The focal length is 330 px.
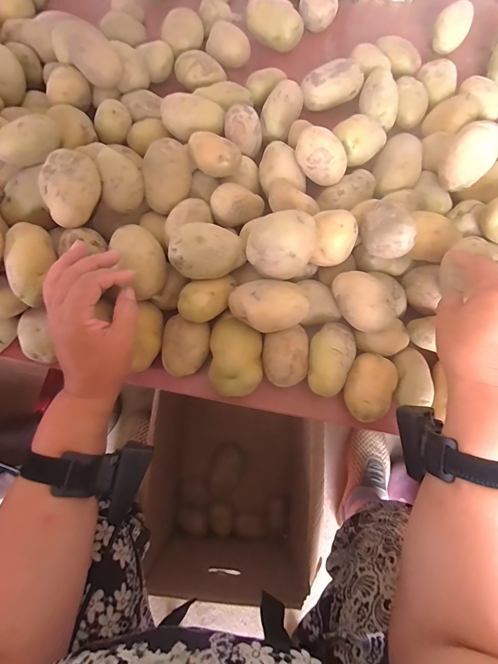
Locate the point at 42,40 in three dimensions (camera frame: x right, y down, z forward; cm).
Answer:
(-28.9, -40.8, 45.9)

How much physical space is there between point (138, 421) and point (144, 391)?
0.240ft

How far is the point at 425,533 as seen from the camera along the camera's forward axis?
0.28 meters

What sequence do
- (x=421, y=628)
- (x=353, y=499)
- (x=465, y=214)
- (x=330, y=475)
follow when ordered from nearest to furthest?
(x=421, y=628) < (x=465, y=214) < (x=353, y=499) < (x=330, y=475)

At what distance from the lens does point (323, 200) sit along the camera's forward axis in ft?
1.41

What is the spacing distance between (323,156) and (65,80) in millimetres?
357

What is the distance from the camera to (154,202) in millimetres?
394

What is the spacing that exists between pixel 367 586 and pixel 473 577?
133mm

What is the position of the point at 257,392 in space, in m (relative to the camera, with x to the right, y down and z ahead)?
(0.011, 0.076, 0.412)

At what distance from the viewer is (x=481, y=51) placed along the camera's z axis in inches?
20.58

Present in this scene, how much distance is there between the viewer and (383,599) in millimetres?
324

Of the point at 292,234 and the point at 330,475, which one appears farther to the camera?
the point at 330,475

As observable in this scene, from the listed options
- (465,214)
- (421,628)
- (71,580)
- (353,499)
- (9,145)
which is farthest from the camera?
(353,499)

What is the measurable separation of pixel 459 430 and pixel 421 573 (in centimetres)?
12.2

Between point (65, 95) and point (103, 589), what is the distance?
597 mm

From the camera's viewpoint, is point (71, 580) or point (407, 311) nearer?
point (71, 580)

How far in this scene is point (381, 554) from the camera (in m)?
0.36

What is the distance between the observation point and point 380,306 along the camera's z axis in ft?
1.16

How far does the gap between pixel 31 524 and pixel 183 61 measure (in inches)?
23.24

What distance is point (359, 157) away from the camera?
0.45 meters

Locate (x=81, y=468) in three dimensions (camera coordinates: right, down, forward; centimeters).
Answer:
(-15.0, 12.2, 29.3)

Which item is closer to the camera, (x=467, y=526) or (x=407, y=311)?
(x=467, y=526)

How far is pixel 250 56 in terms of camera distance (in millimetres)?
523
